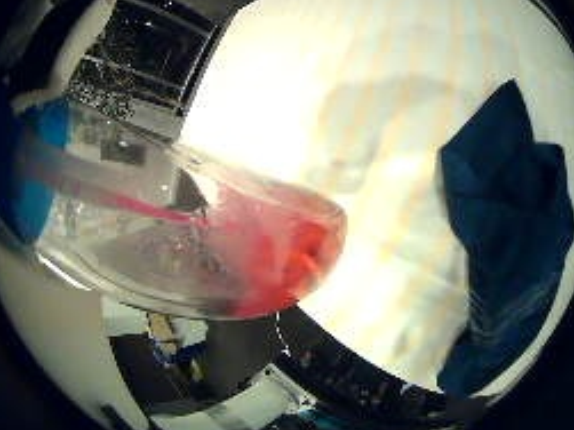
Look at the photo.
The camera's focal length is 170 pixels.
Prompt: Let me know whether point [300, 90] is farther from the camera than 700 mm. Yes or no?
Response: No.

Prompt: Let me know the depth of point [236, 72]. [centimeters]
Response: Roughly 51 cm.

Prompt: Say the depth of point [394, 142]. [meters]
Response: Roughly 0.21 m.

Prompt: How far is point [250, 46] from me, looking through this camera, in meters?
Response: Roughly 0.47 m.

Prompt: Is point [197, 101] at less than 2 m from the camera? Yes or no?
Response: Yes.

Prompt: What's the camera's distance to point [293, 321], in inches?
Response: Roughly 41 in.

